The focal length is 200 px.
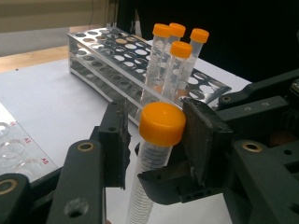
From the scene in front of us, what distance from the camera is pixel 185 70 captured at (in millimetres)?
284

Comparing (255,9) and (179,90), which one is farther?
(255,9)

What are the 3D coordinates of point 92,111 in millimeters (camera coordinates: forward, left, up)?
(292, 85, 1)

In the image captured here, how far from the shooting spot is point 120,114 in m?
0.090

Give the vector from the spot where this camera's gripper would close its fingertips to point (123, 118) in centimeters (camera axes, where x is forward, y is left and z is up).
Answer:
(-2.3, 1.3, -0.1)

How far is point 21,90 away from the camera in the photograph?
0.297 m

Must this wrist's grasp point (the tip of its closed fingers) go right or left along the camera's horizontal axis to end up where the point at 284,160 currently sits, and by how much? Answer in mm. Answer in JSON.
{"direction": "right", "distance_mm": 57}

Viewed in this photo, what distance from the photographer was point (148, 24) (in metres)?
1.424

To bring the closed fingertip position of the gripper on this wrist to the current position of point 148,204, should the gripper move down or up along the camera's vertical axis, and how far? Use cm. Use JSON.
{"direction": "down", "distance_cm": 5.0}

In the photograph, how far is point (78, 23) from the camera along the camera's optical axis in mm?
1559

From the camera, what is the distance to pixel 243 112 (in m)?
0.126

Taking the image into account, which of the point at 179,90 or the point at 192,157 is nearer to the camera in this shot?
the point at 192,157

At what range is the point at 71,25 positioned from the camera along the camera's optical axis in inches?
60.31

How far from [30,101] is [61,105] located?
0.044m

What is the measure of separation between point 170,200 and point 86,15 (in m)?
1.738

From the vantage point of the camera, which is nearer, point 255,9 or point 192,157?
point 192,157

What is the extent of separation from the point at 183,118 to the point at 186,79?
0.601 feet

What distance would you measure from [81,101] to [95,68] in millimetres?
54

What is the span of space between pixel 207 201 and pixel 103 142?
7.12 inches

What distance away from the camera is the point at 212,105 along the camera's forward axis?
24.1 cm

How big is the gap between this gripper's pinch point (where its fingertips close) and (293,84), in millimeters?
89

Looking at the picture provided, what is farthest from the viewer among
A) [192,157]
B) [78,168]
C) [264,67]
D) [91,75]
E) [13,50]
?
[13,50]

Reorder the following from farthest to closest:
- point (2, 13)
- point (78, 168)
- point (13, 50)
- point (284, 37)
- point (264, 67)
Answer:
point (13, 50) → point (2, 13) → point (264, 67) → point (284, 37) → point (78, 168)

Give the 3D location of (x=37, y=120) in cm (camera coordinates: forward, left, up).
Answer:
(25.6, 14.7, -1.2)

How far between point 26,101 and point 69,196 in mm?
284

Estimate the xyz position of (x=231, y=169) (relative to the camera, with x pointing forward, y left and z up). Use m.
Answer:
(0.068, -0.027, -0.019)

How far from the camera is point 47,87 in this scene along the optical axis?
0.316 m
